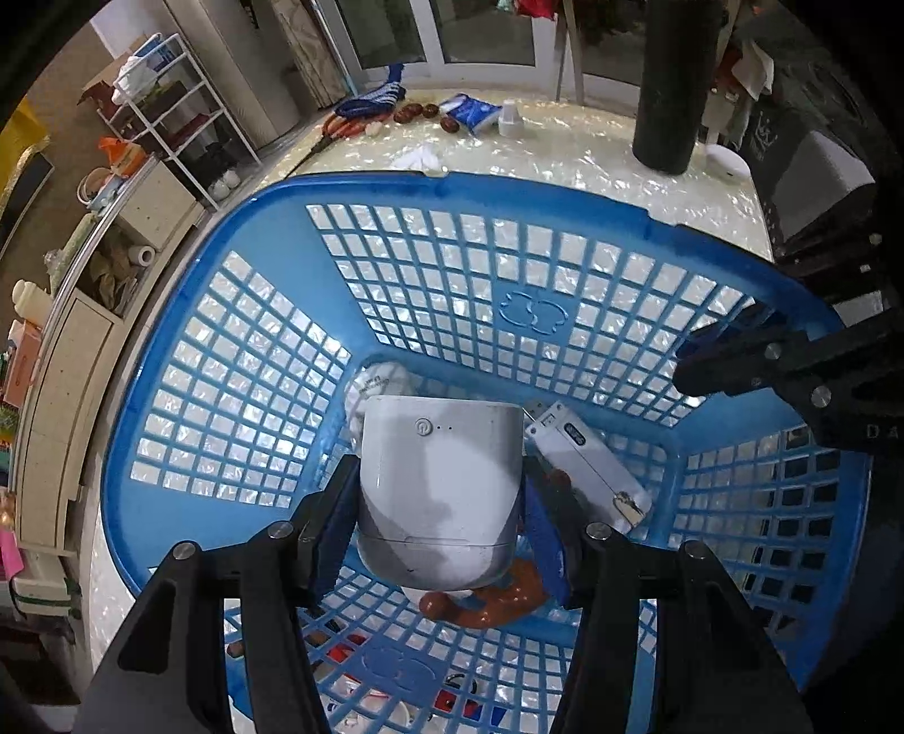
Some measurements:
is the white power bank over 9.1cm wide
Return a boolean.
False

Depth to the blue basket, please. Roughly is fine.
The blue basket sits 10cm from the camera.

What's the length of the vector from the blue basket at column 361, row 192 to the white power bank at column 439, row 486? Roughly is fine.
Between the blue basket and the white power bank, the distance is 10cm.

